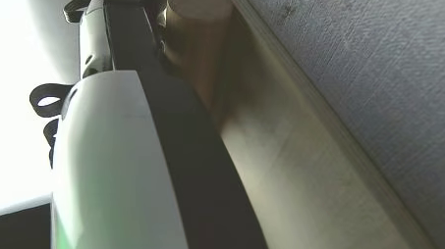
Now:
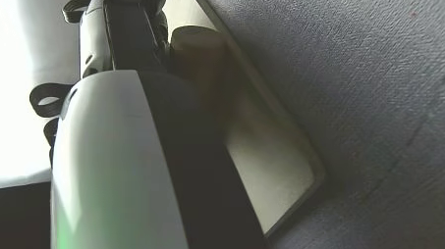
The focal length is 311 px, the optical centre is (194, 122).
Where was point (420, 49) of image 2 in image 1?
out of view
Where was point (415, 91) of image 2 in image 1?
out of view
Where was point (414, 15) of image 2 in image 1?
out of view
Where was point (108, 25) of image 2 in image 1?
on the gripper
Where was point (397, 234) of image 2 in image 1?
out of view
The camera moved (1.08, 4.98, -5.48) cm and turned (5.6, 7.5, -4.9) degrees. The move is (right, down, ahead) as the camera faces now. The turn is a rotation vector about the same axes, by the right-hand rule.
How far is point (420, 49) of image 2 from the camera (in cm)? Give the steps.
Same point in image 1: out of view, so can't triangulate
Depth ≈ 8.1 cm
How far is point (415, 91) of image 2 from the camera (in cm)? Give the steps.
Same point in image 1: out of view, so can't triangulate
Depth ≈ 8.4 cm
